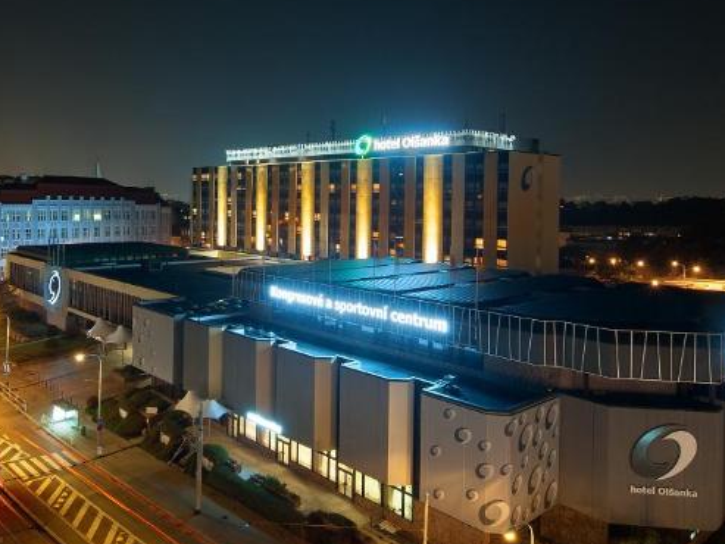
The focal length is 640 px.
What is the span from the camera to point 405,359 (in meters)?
41.2

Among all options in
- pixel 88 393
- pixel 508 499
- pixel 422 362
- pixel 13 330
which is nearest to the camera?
pixel 508 499

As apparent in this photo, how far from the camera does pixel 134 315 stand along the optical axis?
165 ft

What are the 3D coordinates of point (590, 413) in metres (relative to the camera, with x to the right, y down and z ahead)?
(10.47, 6.68, 35.29)

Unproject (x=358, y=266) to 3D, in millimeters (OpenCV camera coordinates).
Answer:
(-929, -567, 58704)

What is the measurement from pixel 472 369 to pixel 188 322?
19582mm

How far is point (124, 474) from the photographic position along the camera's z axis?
1520 inches

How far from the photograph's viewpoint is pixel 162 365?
47.9m

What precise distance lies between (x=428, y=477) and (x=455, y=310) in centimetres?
958

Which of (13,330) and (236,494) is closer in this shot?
(236,494)

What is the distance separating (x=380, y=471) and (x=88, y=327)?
4713cm

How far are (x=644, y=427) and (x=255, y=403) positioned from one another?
68.6ft

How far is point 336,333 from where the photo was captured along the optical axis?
45072 mm

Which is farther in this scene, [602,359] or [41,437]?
[41,437]

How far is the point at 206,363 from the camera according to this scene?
44.2m

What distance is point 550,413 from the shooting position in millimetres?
35148

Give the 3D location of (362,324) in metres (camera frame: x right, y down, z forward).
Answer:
(-0.44, 3.30, 43.28)

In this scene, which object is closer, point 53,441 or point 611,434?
point 611,434

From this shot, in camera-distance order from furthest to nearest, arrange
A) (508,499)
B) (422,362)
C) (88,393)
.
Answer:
(88,393) > (422,362) > (508,499)

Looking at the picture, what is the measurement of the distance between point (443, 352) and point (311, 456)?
1021cm

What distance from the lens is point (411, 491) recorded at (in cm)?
3543

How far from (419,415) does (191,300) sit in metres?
27.4

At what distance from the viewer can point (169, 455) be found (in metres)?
41.2
